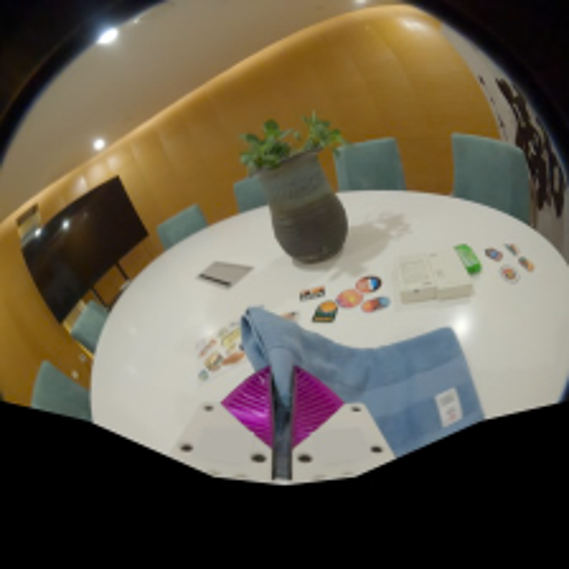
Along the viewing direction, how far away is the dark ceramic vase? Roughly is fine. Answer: Somewhere near 510 mm.
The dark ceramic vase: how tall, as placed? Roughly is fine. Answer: It's 268 mm tall.
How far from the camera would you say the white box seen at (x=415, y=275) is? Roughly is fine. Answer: About 370 mm.
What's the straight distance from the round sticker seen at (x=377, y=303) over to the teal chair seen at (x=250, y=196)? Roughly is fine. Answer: I get 1618 mm.
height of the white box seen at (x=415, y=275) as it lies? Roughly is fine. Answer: Its top is 29 mm up.
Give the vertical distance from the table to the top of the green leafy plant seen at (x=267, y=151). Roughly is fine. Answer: It reaches 369 mm.
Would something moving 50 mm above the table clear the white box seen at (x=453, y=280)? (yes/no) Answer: yes
